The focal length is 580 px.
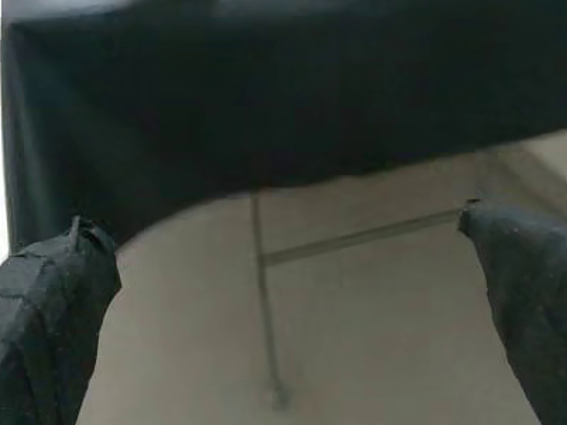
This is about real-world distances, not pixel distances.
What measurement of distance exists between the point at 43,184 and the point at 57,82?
0.05 metres

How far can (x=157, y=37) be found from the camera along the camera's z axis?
0.870 ft

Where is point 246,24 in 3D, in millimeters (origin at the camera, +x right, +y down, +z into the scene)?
(-18, -93, 278)

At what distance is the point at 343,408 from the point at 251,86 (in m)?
0.69

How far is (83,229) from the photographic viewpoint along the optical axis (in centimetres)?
10.2

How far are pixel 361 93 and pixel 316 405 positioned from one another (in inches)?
26.00

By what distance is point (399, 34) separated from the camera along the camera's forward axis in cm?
31.1

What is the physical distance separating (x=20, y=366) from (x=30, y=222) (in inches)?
8.69

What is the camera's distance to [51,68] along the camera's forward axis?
9.94 inches

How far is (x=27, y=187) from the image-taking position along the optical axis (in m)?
0.26

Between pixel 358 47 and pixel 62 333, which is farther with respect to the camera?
pixel 358 47

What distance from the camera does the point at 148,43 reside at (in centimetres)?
26.5

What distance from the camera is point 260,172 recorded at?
32.6 cm

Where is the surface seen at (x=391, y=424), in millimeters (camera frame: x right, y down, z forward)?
(157, 308, 865)

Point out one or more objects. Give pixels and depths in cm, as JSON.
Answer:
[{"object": "black mat", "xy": [361, 76], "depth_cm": 31.6}]

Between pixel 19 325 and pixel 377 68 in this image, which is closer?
pixel 19 325

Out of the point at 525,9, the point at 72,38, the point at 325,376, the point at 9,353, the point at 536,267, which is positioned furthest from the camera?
the point at 325,376

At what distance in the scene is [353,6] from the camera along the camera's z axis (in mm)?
294
